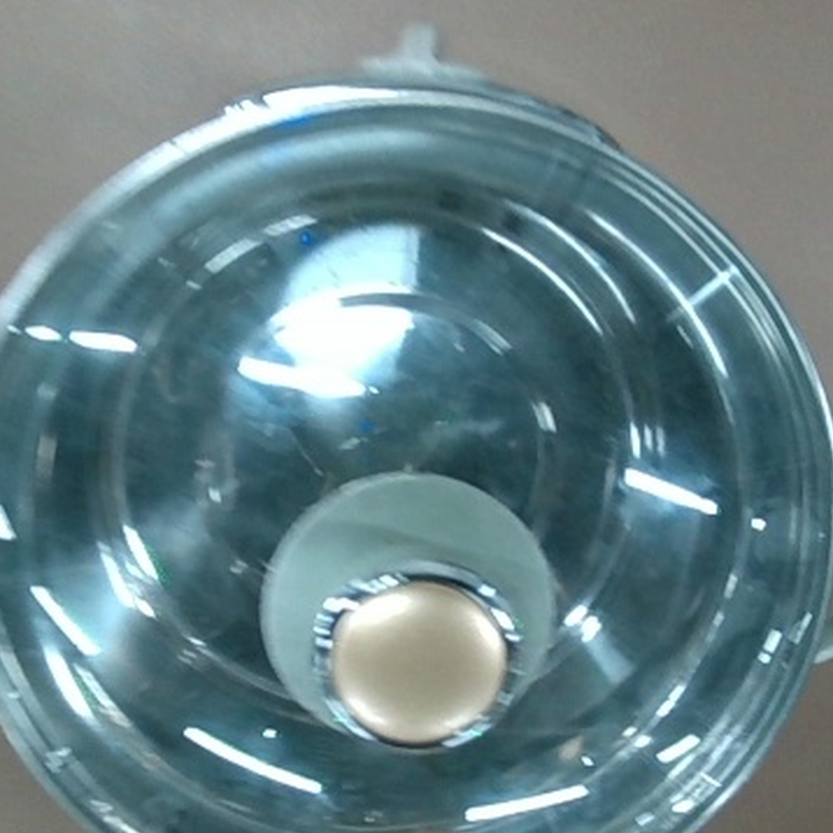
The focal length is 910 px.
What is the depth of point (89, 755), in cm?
28.0
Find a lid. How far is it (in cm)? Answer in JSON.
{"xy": [138, 534], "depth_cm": 29.8}
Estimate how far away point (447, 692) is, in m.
0.213
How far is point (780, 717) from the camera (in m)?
0.283
